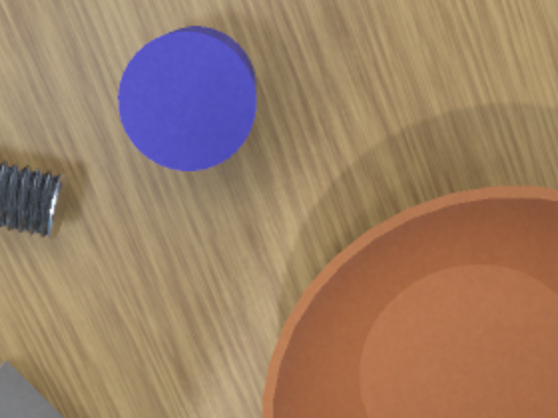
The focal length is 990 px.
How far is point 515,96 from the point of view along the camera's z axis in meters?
0.295

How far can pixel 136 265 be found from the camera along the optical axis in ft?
0.995

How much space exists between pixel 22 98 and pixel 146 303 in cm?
7.2

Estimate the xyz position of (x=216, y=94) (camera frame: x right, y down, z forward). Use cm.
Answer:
(-1.6, -2.9, 25.1)

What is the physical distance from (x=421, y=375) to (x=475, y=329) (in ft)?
0.072

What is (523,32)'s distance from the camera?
29.1 centimetres

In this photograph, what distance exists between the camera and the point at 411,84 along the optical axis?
0.293 meters

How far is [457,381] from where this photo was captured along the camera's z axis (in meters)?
0.309

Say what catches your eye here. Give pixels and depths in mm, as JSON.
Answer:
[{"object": "bowl", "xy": [497, 403], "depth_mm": 311}, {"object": "cylinder", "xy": [188, 98], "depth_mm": 251}]

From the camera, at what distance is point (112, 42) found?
289 millimetres

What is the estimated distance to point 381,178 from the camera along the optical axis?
29.9cm

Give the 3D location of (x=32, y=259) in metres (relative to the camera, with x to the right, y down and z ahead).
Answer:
(-0.076, 0.016, 0.302)

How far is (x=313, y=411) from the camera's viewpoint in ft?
0.968
